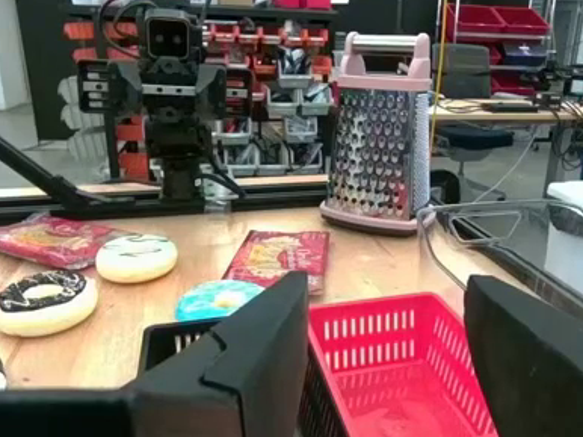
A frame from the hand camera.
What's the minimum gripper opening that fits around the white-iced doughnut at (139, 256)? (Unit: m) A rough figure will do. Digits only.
0.08
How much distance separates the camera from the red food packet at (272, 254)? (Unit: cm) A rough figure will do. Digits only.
58
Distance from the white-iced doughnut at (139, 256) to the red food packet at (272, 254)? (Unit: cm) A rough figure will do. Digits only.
15
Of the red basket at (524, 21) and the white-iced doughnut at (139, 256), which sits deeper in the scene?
red basket
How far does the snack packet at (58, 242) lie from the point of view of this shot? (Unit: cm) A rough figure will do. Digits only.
57
